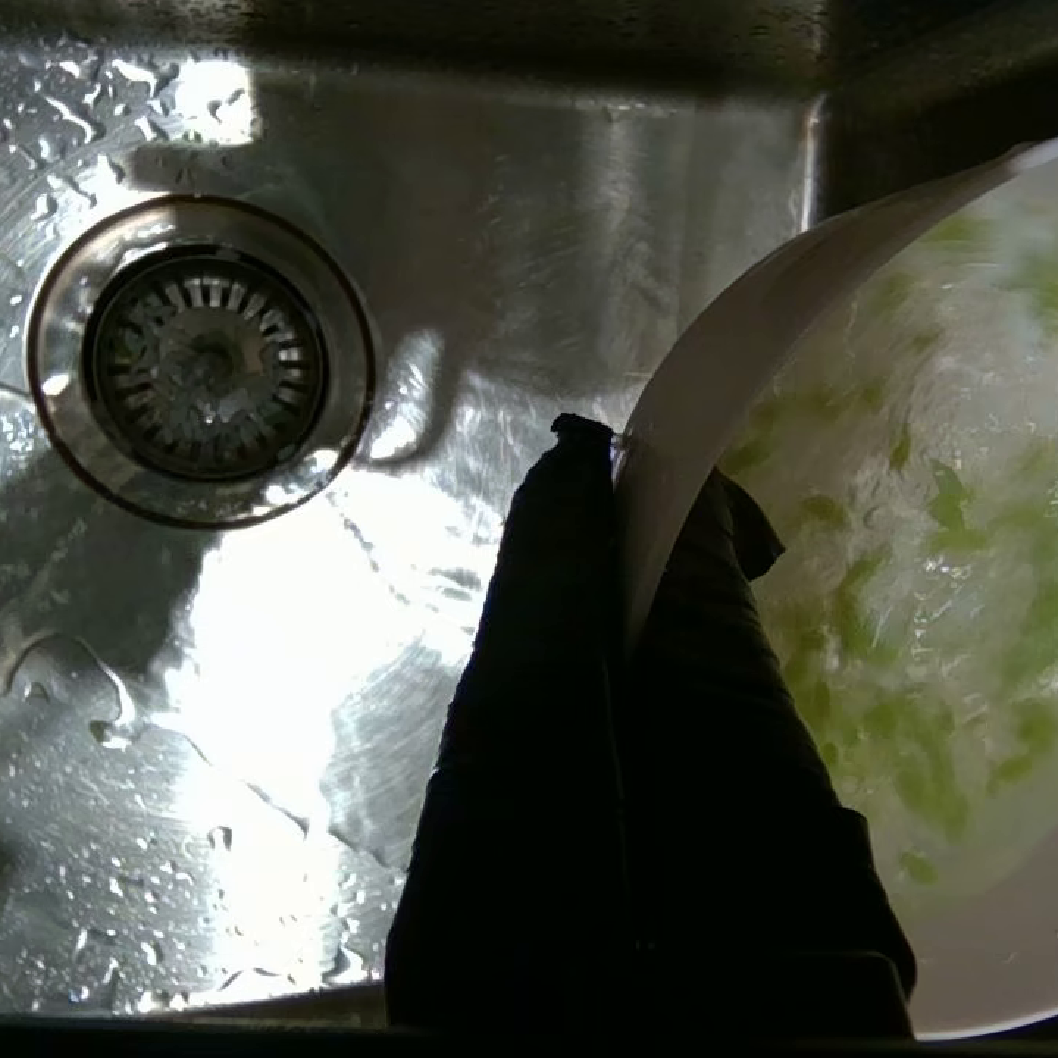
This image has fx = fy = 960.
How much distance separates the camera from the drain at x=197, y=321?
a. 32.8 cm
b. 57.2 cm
a
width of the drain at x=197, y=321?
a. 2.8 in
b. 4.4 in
b
